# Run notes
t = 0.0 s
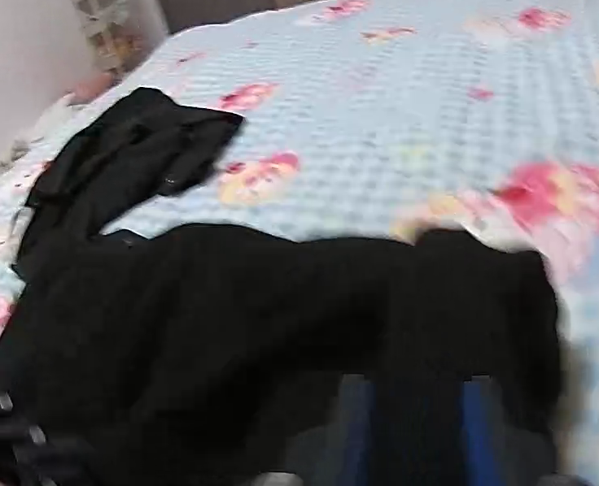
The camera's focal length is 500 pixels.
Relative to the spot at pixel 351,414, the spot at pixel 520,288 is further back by 7 centimeters.
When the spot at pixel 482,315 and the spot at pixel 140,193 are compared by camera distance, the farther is the spot at pixel 140,193.
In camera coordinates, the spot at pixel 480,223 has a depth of 32 centimeters.
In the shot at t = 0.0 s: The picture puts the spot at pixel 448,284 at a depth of 17 centimeters.
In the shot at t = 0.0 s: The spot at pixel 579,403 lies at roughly 20 centimeters from the camera.
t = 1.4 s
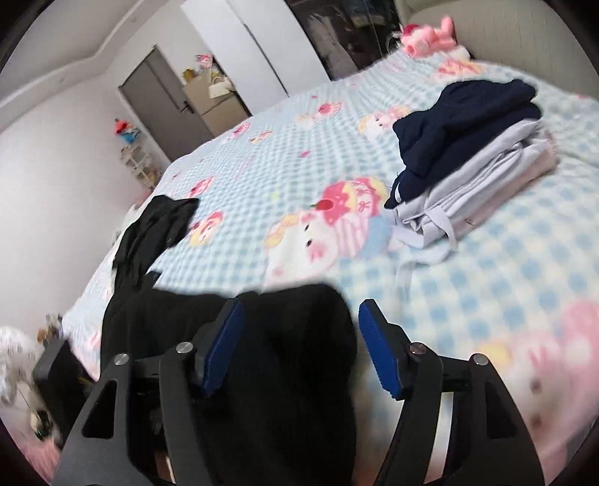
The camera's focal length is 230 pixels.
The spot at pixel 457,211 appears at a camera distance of 17 centimeters.
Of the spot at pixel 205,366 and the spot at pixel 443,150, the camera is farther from the spot at pixel 443,150.
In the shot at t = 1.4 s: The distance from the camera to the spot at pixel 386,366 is 7 centimeters.
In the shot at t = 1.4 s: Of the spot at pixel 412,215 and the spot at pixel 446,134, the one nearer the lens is the spot at pixel 446,134.
